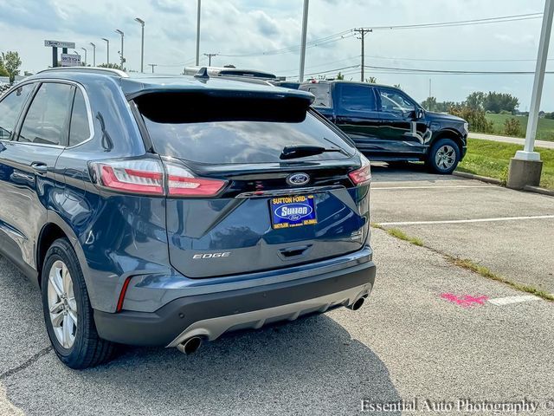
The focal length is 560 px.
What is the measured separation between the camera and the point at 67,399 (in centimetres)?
299

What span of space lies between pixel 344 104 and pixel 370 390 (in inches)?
386

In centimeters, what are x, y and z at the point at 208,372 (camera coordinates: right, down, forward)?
(-41, 99, 336)

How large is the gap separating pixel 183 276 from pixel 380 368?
1.46 meters

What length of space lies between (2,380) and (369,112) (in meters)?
10.5

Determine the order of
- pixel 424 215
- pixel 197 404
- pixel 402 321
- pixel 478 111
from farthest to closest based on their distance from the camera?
pixel 478 111
pixel 424 215
pixel 402 321
pixel 197 404

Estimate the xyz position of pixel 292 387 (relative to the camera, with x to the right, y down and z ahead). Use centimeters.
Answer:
(9, 103, 321)

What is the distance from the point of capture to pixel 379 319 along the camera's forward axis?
167 inches

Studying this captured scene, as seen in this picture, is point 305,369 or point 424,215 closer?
point 305,369

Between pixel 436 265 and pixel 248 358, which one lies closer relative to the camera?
pixel 248 358

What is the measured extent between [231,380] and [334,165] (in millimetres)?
1403

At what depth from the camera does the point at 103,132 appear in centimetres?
307

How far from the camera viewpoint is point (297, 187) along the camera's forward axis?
3.09m

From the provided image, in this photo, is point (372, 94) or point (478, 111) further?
point (478, 111)

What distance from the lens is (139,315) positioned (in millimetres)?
2832

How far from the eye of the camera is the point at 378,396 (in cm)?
315

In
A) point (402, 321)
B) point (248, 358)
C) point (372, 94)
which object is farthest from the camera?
point (372, 94)

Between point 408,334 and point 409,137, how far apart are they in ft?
31.3

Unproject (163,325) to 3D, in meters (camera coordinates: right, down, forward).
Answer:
(-0.57, 0.59, 2.79)

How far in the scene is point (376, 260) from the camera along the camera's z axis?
19.0 ft

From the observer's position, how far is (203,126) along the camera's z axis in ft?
10.1

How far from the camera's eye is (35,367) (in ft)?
10.9

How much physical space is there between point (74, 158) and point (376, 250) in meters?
3.81
